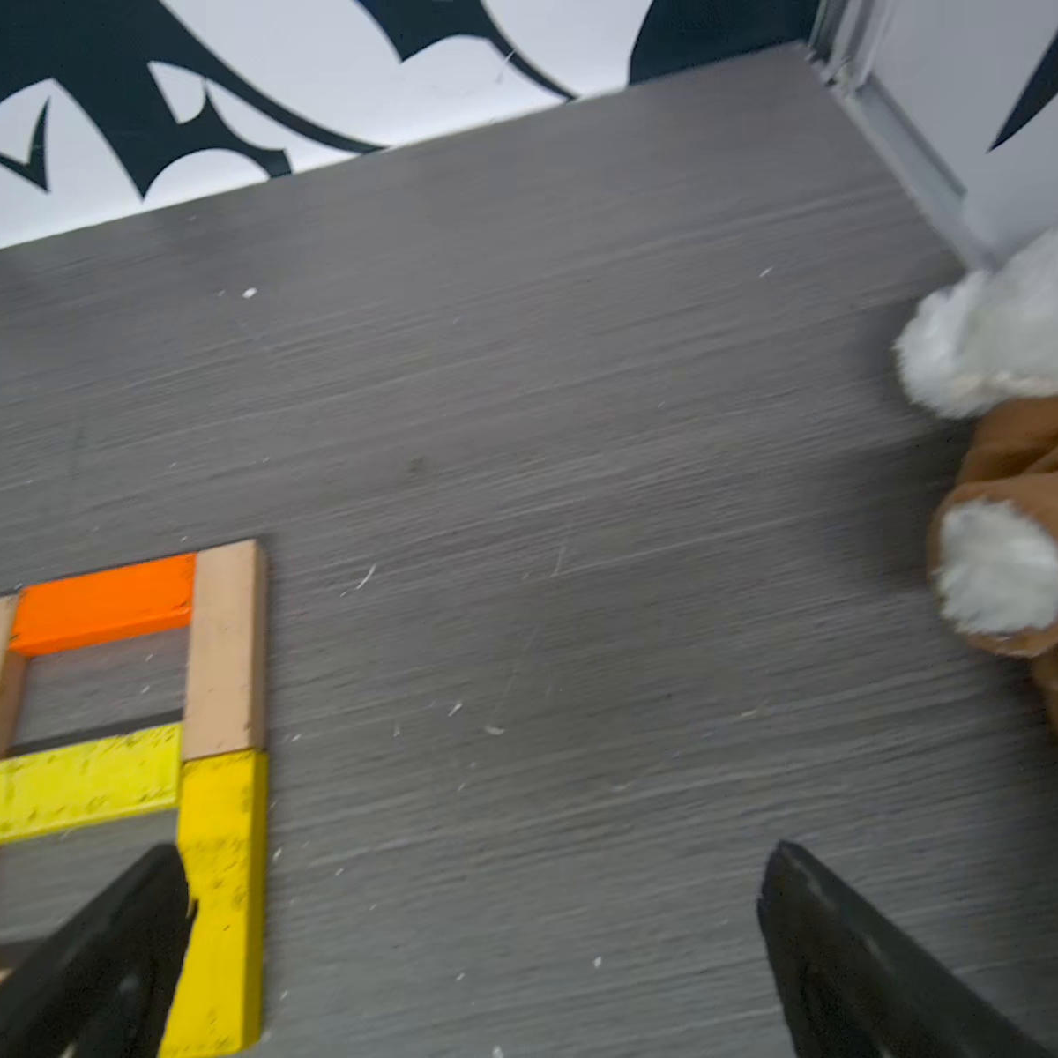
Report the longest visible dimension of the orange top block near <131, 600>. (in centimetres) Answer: Roughly 9.0 cm.
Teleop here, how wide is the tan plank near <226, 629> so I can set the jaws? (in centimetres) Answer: Roughly 3.5 cm.
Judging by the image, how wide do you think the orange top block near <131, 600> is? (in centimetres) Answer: Roughly 3.3 cm.
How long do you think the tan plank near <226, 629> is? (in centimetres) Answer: Roughly 9.0 cm.
